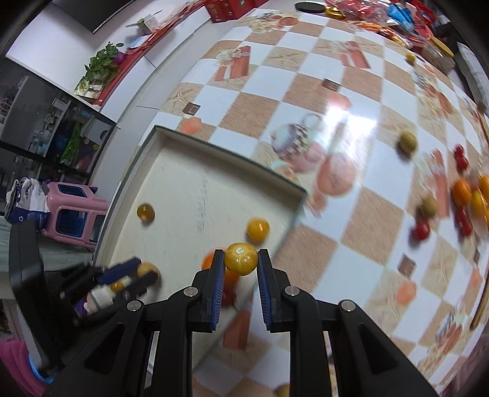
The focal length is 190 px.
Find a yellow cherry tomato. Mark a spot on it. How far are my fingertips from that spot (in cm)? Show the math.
Where the fingertips would meet: pixel (241, 260), depth: about 12.9 cm
Yellow cherry tomato: pixel (241, 255), depth: about 11.5 cm
Ahead = object depth - fingertip depth = 11.5 - 12.9 = -1.4 cm
Right of the fingertips: about 0.0 cm
Down from the fingertips: about -0.7 cm
Distance = sqrt(ahead^2 + right^2 + down^2) = sqrt((-1.4)^2 + 0.0^2 + (-0.7)^2) = 1.6 cm
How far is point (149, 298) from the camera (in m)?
0.215
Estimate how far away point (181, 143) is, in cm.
23.8
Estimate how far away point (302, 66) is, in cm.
21.4
